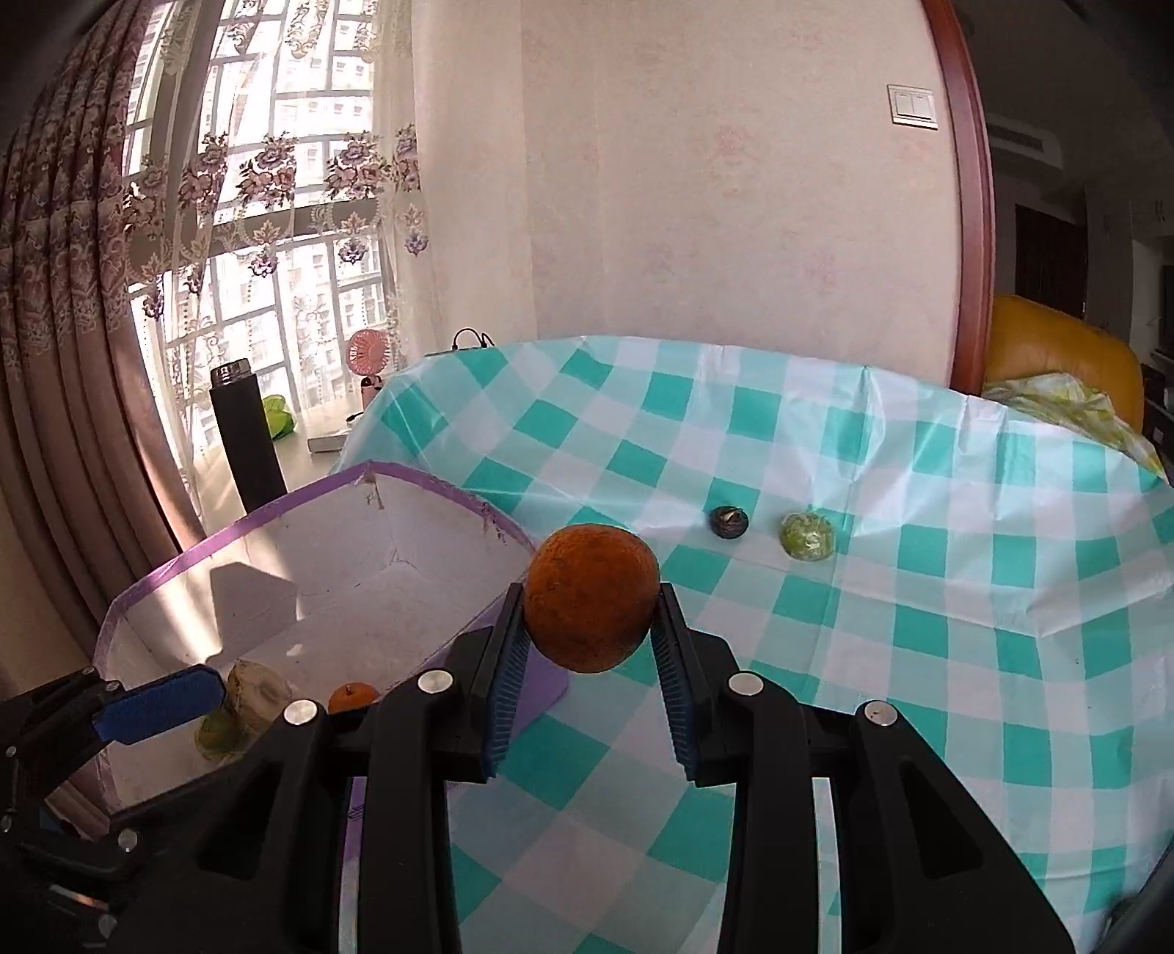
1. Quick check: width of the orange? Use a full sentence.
The true width of the orange is 0.033 m.
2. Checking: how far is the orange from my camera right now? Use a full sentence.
The picture puts the orange at a depth of 0.100 m.
